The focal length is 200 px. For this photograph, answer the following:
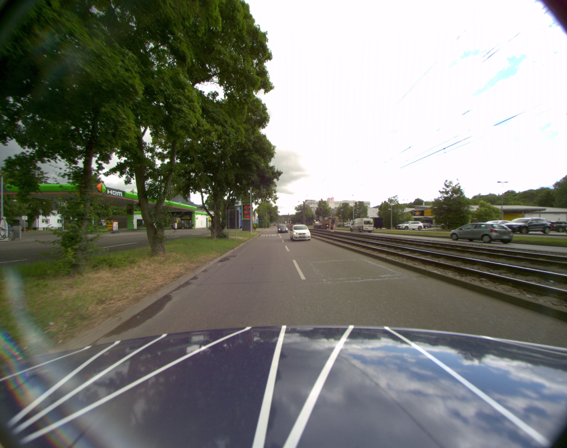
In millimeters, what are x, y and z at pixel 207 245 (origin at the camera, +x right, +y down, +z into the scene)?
(-4630, 1184, 11915)

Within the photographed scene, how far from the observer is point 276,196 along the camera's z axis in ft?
116

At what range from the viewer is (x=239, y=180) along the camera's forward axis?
16.8 meters

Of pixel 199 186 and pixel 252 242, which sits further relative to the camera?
pixel 252 242

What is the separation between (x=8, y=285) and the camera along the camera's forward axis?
4.17 m

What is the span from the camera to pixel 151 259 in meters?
7.44

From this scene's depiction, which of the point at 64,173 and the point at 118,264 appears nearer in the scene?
the point at 64,173

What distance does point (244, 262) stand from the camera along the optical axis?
9026 millimetres

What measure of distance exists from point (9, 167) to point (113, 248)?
8.32 metres

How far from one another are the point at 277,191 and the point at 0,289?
2973 centimetres

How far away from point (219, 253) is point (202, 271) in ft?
11.3

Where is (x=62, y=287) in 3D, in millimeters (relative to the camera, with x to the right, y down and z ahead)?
(-4952, 1363, 4429)

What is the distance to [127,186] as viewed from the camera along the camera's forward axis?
9.36 meters

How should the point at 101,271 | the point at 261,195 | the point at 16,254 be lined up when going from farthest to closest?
the point at 261,195 > the point at 16,254 > the point at 101,271

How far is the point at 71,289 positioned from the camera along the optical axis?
4.36 metres

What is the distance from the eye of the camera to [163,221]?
25.5 ft

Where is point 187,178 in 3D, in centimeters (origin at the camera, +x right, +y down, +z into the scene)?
(-981, -477, 2010)

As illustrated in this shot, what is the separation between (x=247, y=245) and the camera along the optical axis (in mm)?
16202

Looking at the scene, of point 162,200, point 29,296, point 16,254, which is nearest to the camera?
point 29,296

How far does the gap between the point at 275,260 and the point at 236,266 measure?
6.31 feet

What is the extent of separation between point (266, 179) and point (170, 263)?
35.8 ft

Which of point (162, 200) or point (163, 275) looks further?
point (162, 200)

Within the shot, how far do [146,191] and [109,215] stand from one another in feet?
178
